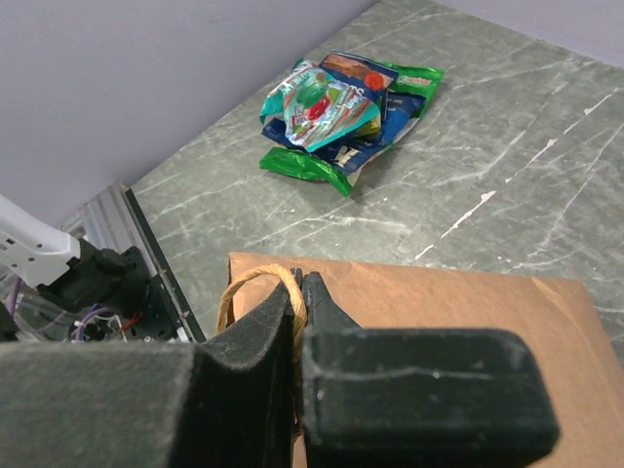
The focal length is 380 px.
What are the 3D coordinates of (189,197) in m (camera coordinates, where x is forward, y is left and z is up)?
(0.688, 0.233, 0.061)

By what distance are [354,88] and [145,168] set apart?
0.466m

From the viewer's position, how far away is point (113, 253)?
1.751ft

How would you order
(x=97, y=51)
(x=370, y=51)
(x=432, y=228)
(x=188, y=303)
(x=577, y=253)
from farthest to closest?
(x=370, y=51), (x=97, y=51), (x=188, y=303), (x=432, y=228), (x=577, y=253)

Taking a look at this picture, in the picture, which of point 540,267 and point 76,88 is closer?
point 540,267

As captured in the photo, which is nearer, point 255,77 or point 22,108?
point 22,108

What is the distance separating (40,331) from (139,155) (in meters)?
0.358

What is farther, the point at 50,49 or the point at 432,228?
the point at 50,49

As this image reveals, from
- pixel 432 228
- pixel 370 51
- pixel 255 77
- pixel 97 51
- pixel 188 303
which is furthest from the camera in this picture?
pixel 255 77

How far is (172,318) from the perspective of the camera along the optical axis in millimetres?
560

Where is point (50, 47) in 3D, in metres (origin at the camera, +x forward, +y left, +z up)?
(0.578, 0.410, 0.281)

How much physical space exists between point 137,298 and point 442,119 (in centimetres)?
54.1

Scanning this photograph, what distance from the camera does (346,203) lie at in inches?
22.58

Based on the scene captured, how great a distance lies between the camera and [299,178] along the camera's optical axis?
62.6 cm

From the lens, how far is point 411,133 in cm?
60.3

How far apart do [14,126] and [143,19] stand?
0.894 feet

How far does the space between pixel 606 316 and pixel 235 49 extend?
72.8 centimetres

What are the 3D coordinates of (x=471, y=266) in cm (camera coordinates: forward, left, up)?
(46.8, -18.6, -4.3)

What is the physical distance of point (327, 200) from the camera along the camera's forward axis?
1.927ft

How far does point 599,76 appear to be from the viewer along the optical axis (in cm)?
54.9

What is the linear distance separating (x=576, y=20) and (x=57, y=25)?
774mm

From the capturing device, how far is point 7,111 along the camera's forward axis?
0.597 meters

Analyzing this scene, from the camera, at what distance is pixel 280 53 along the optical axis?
800 millimetres
